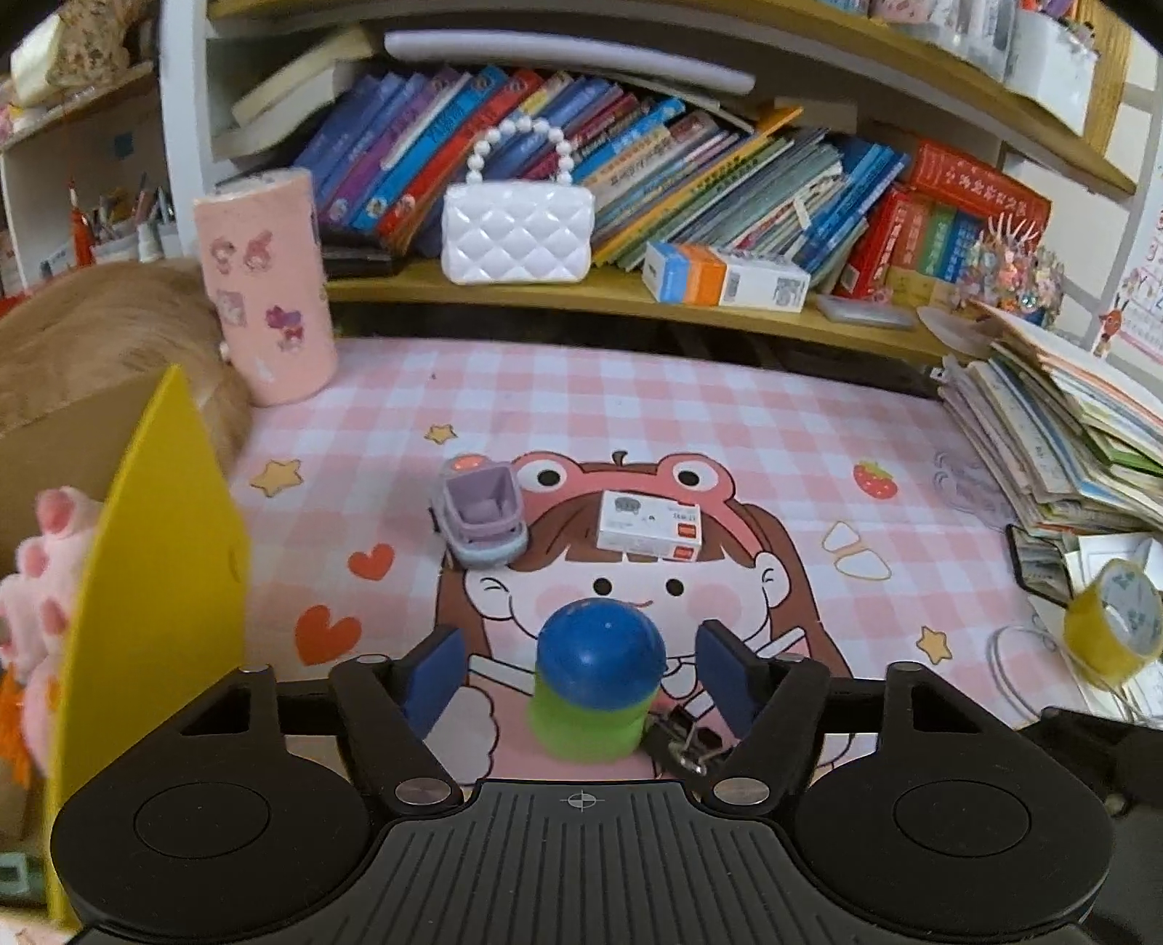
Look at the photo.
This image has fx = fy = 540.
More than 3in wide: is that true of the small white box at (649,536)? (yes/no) No
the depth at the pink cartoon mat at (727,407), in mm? 396mm
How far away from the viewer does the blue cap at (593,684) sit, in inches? 6.2in
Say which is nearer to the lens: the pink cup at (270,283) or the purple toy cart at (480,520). The purple toy cart
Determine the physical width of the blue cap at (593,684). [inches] 1.6in
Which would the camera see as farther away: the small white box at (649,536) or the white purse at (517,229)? The white purse
